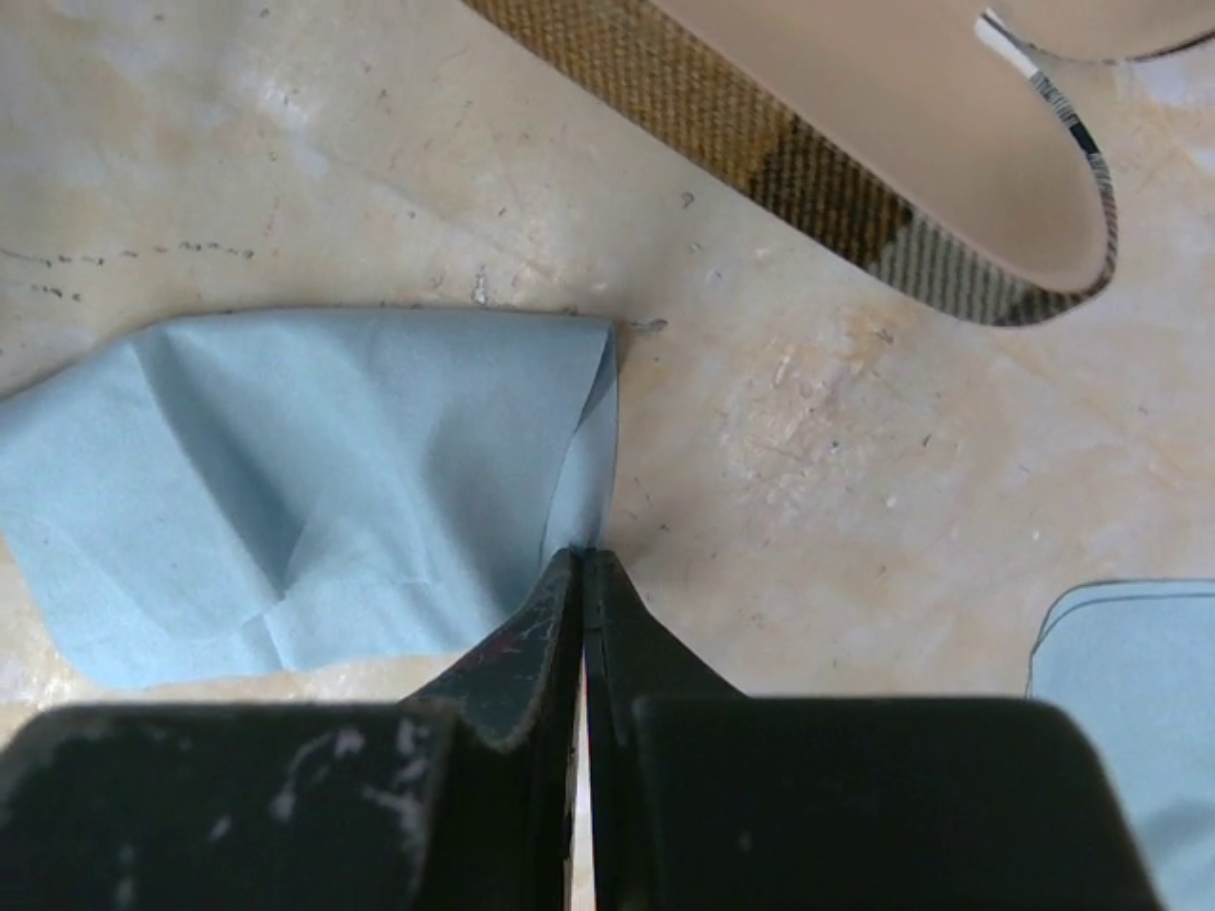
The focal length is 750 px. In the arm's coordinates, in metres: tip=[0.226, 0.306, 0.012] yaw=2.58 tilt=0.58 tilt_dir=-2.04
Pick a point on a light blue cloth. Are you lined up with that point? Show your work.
Light blue cloth: pixel (268, 492)
Spot straight below the gripper: (589, 558)
Offset right in the picture ≈ -0.064 m
Offset up in the picture ≈ 0.013 m
Picture right, in the arm's axes = (cos(yaw), sin(yaw)) = (cos(2.58), sin(2.58)) = (-0.846, 0.533)
Picture up, in the arm's axes = (-sin(yaw), cos(yaw)) = (-0.533, -0.846)
Move = offset right * picture right + offset up * picture up = -0.064 * (-0.846, 0.533) + 0.013 * (-0.533, -0.846) = (0.047, -0.045) m
Target = tip + move = (0.226, 0.306) + (0.047, -0.045) = (0.273, 0.261) m
Distance to move = sqrt(0.047^2 + (-0.045)^2) = 0.065 m
Lined up (within 0.02 m)? 0.065 >= 0.02, so no
